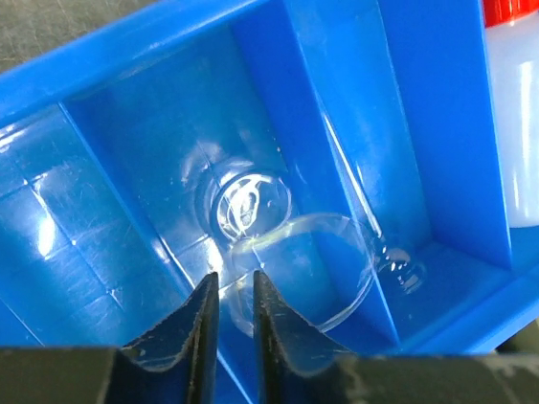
(1) left/right distance from the fingertips to the white squeeze bottle located at (517, 124)
[A] 142 millimetres right
[B] 142 millimetres left
Solution: [A]
(2) Where along the depth axis is the white squeeze bottle located at (517, 124), counting from the camera?
[A] 127 millimetres
[B] 188 millimetres
[C] 278 millimetres
Solution: [B]
